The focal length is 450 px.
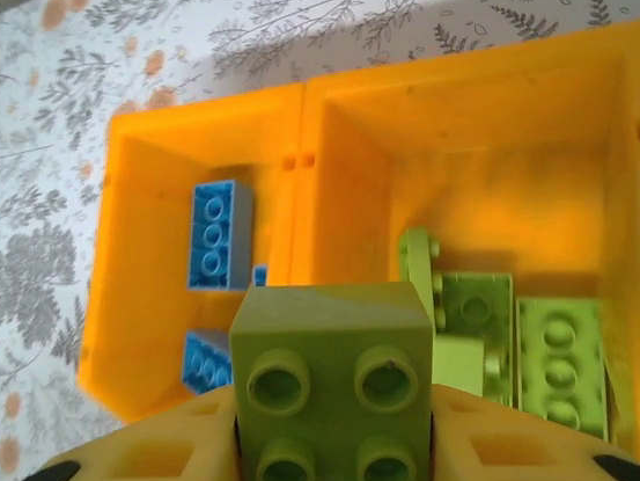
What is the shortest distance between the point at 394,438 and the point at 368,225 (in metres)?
0.150

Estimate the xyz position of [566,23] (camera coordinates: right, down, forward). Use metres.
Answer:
(0.118, -0.103, 0.210)

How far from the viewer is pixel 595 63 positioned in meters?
0.135

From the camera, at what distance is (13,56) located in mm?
464

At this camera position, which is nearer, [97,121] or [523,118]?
[523,118]

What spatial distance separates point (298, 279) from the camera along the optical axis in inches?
6.77

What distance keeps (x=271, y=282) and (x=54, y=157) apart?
1.063 feet

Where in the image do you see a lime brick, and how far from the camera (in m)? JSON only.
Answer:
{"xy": [332, 402], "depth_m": 0.070}

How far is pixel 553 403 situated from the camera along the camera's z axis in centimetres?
18.1

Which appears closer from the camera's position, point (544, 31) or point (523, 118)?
point (523, 118)

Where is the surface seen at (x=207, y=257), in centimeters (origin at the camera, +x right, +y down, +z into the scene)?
(-6.6, 1.0, 26.7)

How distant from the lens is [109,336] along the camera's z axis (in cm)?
23.2

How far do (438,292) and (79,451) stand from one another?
163 mm

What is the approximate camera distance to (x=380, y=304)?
2.96 inches

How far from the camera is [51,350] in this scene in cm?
36.7

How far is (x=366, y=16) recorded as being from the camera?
26.5 cm

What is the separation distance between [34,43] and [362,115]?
0.422 metres

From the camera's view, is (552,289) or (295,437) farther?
(552,289)
